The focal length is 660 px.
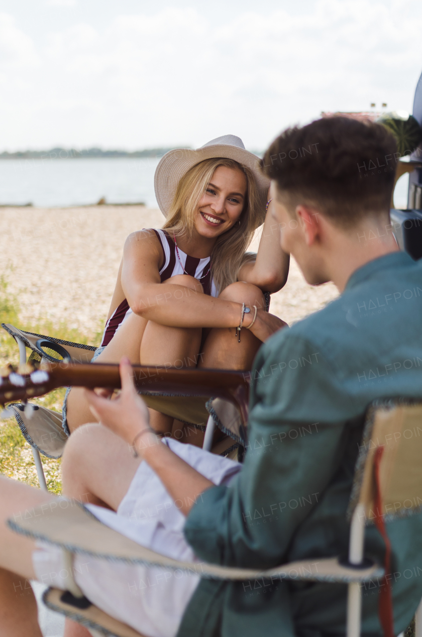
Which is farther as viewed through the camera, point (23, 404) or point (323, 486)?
point (23, 404)

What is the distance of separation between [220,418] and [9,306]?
4769 millimetres

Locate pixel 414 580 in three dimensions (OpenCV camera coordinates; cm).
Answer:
(38, 49, 126)

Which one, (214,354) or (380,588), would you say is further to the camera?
(214,354)

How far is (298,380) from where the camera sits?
1018mm

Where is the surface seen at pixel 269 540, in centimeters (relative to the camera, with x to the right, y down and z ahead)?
(10, 37, 112)

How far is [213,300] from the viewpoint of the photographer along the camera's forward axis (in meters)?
2.25

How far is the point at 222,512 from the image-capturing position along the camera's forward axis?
3.82 feet

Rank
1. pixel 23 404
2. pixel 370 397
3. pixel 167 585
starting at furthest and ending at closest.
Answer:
pixel 23 404 > pixel 167 585 > pixel 370 397

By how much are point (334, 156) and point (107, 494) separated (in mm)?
895

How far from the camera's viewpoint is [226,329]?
91.3 inches

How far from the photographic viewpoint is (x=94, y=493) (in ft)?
5.26

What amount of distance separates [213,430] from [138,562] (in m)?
0.94

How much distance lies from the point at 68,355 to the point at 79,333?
3431 millimetres

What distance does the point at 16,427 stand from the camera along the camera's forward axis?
3.82 metres

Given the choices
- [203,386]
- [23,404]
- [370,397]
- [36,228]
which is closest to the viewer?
[370,397]

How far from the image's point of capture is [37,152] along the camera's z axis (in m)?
52.1

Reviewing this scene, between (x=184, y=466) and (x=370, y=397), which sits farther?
(x=184, y=466)

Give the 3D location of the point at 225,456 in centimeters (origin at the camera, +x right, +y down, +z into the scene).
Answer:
(5, 44, 218)

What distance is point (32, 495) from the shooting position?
1.39 m

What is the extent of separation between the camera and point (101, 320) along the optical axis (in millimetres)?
6374

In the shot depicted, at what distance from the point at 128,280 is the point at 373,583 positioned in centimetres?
145

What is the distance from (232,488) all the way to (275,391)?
0.23 m
